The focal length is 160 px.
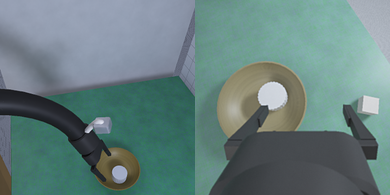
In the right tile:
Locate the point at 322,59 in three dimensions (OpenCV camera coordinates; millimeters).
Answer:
(70, -88, 355)

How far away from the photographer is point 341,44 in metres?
0.36

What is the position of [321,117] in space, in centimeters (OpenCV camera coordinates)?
(6.3, 4.2, 33.2)

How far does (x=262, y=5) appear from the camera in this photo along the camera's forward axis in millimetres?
391

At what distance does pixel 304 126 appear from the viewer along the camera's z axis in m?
0.33

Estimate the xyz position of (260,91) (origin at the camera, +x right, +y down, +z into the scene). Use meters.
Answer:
(-0.060, -0.013, 0.315)

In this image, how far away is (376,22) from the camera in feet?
4.51

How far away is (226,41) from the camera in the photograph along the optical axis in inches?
14.91

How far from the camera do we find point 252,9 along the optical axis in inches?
15.40

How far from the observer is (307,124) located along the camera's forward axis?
0.33 m

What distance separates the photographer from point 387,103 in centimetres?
32.6

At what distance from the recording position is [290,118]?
0.32 meters
